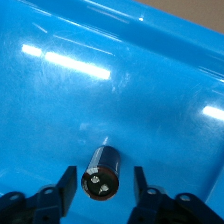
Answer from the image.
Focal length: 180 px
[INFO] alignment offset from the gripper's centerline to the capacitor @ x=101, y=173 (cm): left 0.1 and up 2.0
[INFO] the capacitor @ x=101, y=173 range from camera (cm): 13.6
